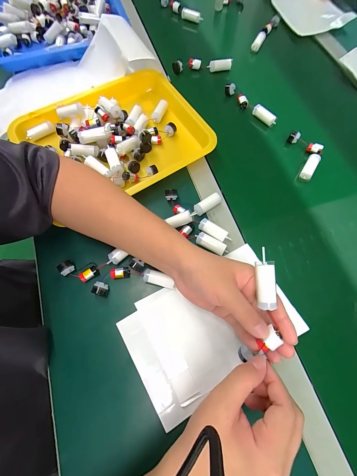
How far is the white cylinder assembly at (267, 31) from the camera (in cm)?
57.7
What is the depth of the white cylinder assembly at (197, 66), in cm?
51.7
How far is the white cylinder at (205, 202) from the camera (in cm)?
38.5
